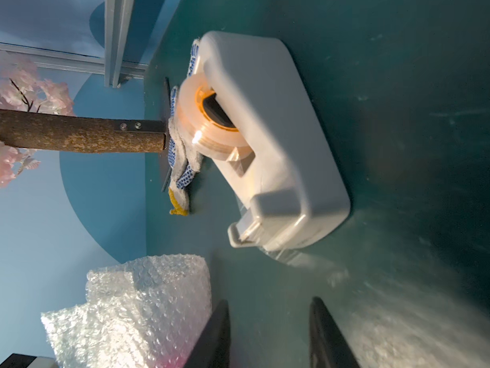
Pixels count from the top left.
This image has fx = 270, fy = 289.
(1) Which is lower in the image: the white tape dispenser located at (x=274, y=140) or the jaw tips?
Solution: The jaw tips
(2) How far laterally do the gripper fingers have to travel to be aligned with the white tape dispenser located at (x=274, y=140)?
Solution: Right: 5mm
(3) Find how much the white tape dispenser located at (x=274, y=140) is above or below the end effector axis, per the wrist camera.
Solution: Up: 45mm
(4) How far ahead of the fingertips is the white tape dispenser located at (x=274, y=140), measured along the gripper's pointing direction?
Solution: 53mm
